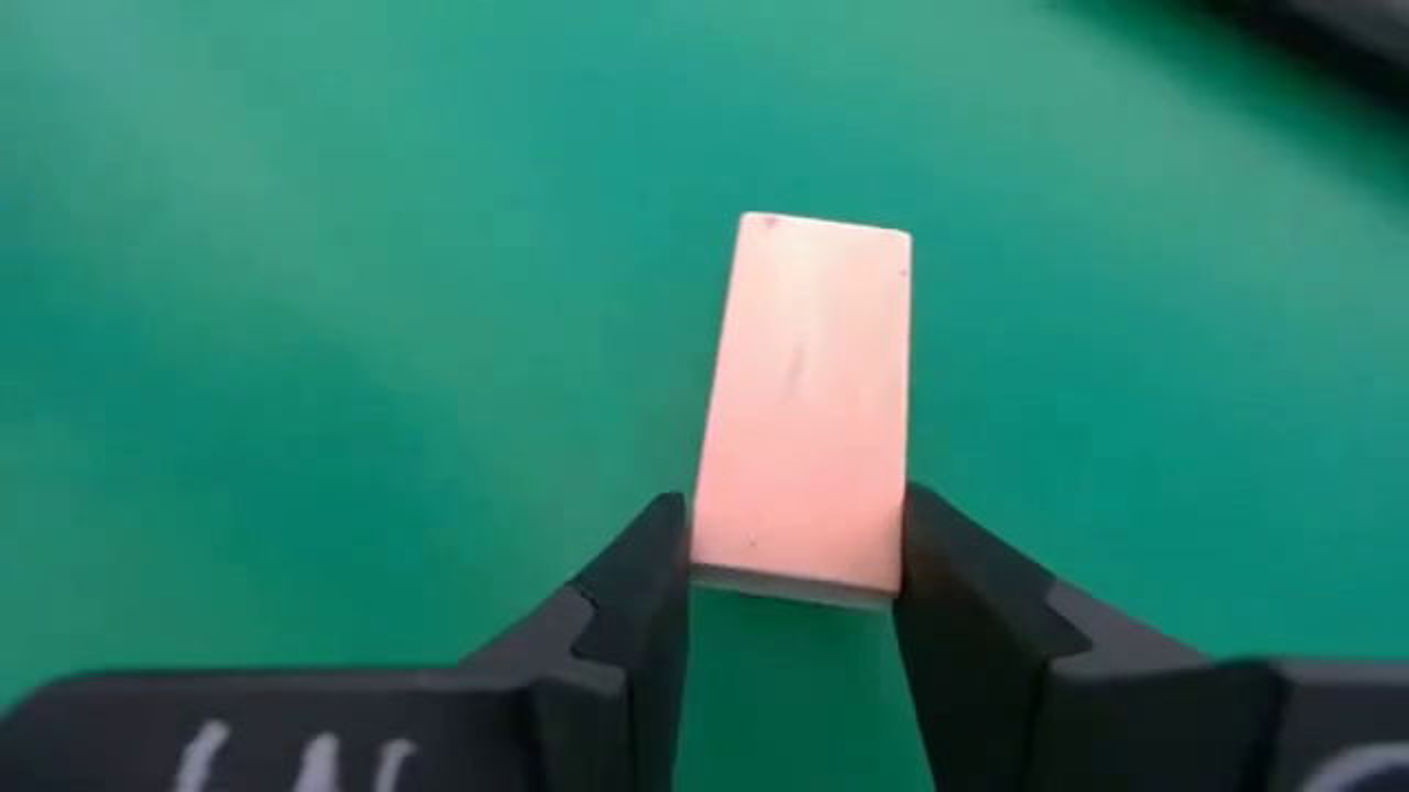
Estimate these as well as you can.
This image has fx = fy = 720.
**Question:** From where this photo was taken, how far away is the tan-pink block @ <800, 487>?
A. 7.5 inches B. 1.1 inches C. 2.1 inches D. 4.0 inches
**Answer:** D

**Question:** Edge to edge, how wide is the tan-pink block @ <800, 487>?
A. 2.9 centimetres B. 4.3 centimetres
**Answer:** A

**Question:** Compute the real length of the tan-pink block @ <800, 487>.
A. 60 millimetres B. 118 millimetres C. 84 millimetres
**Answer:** A

